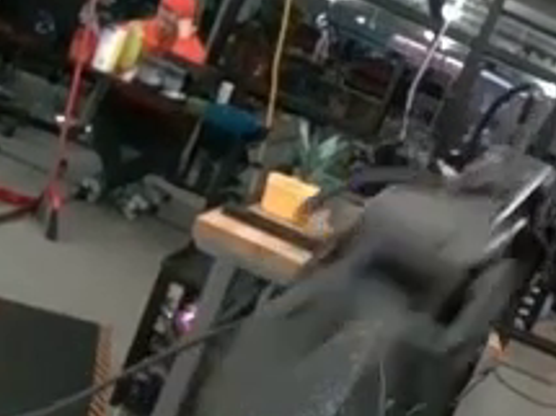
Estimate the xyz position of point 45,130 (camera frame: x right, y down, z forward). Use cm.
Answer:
(-131.1, -45.1, 525.8)

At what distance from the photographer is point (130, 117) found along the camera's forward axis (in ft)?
16.122

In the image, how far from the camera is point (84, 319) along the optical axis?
10.780 ft

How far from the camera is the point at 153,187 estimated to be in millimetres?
4913

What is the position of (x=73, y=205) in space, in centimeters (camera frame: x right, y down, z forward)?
(-102.5, -1.2, 466.2)

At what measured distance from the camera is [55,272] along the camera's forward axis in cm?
365.0

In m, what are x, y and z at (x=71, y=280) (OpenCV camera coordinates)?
(-0.808, 0.295, 3.626)

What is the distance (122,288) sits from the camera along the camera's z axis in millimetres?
3760

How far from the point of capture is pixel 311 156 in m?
2.883

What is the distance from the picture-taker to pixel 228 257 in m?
2.126

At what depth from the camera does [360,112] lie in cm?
496.9

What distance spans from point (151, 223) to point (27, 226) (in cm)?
85.7

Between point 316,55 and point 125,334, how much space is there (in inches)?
90.23

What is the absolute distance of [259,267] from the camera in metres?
2.095
